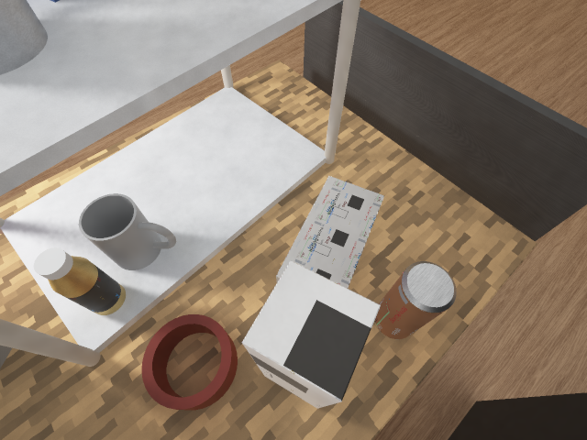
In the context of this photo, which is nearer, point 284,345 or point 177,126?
point 284,345

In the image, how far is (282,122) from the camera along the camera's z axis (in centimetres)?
60.4

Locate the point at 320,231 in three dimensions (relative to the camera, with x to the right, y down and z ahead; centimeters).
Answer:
(3.8, 1.6, 46.0)

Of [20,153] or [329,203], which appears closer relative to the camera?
[20,153]

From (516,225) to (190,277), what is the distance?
0.584 metres

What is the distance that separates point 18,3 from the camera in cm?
24.8

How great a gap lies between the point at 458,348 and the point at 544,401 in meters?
0.355

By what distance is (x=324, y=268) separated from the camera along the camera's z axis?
0.431 meters

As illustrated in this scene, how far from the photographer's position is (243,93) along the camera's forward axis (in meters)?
0.666

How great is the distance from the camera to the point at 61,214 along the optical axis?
498 millimetres

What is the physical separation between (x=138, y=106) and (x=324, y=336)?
21.4cm

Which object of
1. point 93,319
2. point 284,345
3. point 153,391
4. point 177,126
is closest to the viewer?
point 284,345

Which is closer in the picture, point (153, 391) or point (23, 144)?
point (23, 144)

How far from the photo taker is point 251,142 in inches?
22.74

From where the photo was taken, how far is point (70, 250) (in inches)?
18.38

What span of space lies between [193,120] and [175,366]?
16.55 inches

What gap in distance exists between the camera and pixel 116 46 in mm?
274

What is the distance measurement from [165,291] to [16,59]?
11.51 inches

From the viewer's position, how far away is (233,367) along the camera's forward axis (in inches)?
14.89

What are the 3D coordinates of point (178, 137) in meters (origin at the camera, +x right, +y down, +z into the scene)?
(-0.206, -0.147, 0.582)

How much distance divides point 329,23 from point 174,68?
0.527 m

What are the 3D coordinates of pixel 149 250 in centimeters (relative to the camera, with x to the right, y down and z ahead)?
(-19.4, 4.2, 44.0)

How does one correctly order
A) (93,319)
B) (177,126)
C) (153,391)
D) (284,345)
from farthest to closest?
(177,126) → (93,319) → (153,391) → (284,345)
